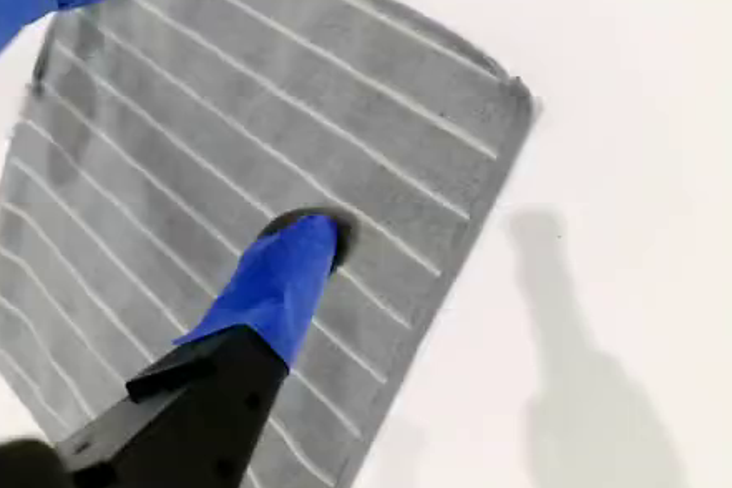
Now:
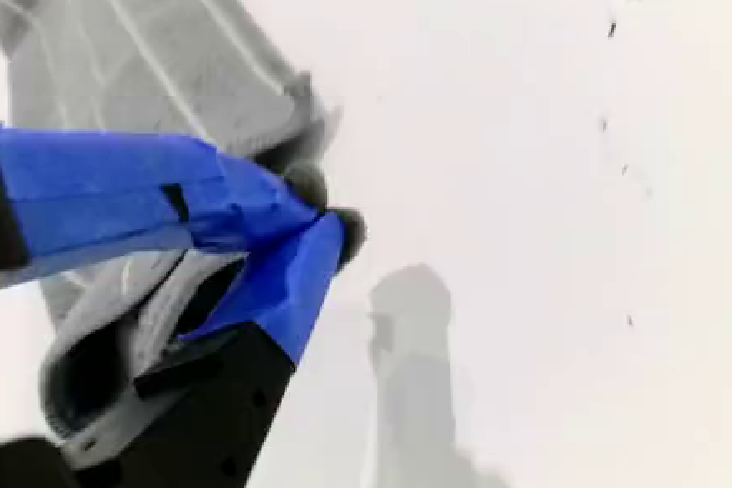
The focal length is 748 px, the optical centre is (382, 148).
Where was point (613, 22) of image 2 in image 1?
out of view
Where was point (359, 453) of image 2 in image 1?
out of view
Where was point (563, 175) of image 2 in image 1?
out of view
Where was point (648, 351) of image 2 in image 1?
out of view
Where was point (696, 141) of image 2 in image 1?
out of view
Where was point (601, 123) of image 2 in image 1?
out of view
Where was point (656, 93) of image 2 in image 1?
out of view
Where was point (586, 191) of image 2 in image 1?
out of view
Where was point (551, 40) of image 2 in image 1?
[712, 215]
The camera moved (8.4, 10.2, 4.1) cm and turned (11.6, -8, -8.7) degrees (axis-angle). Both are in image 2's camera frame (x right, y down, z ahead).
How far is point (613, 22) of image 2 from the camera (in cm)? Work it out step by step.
Same point in image 1: out of view, so can't triangulate
Depth by eye ~ 14.7 cm
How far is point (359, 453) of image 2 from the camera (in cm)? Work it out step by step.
Same point in image 1: out of view, so can't triangulate
Depth by eye ~ 15.1 cm
